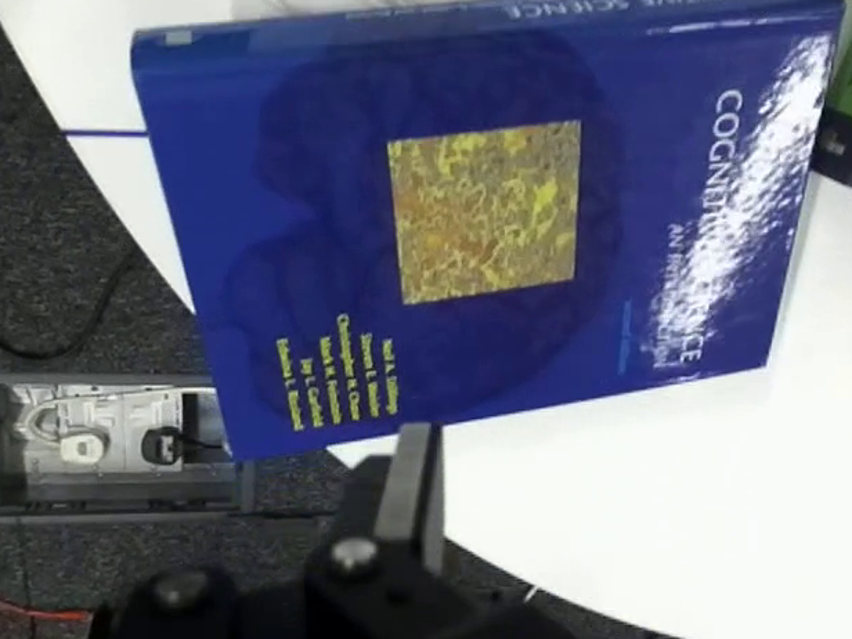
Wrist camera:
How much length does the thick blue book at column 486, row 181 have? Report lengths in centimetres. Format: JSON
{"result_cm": 25.4}
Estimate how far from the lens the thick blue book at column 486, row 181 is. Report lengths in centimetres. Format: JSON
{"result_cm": 36.2}
